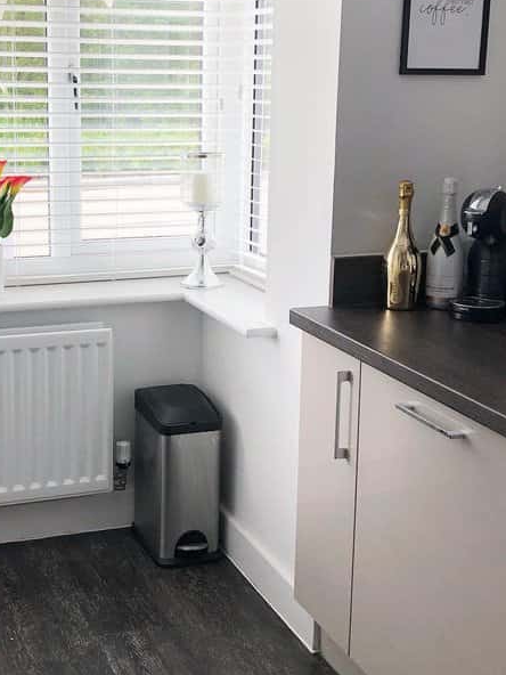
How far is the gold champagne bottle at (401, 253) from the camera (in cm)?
273.8
